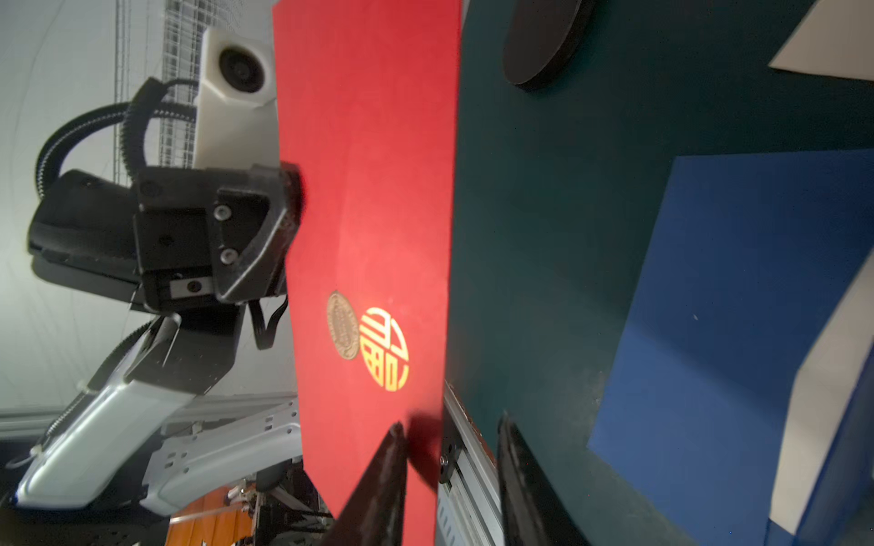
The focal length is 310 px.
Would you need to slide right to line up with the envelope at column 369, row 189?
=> no
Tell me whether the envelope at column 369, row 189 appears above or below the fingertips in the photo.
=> above
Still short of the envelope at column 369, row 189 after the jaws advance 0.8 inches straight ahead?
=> yes
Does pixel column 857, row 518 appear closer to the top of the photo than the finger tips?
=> no
